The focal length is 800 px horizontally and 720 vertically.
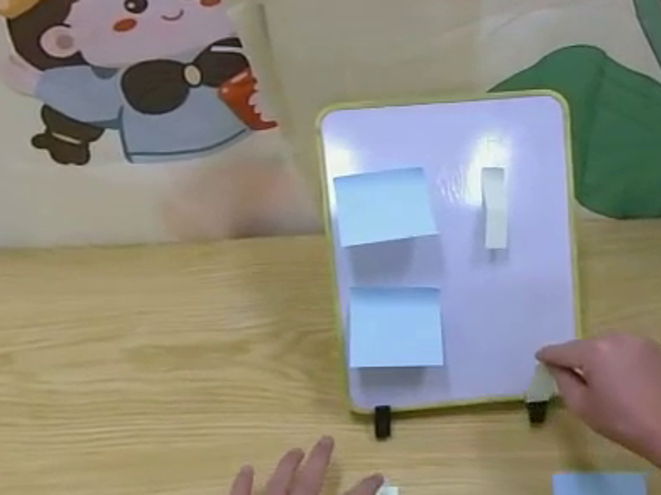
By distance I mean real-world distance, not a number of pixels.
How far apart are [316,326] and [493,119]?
0.315m

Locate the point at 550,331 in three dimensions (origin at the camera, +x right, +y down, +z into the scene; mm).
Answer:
(191, 82, 684)

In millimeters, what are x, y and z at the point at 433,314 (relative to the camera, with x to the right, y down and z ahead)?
(88, 64, 684)

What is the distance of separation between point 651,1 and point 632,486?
448 mm

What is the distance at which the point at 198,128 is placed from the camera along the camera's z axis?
77.9cm

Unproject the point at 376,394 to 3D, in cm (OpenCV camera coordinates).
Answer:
(4.2, 14.0, 70.9)

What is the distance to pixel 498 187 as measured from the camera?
2.112 ft

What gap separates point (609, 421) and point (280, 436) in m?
0.315

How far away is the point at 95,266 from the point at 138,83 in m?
0.254

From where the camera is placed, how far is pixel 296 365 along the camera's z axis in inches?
31.31

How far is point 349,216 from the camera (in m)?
0.659

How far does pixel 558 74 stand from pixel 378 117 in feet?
0.592

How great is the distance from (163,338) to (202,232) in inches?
5.44

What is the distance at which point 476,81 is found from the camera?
0.687 meters

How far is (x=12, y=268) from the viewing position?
89.3 cm

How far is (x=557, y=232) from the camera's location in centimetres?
65.9

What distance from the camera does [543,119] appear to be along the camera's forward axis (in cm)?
63.1

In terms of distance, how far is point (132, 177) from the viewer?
0.815 m
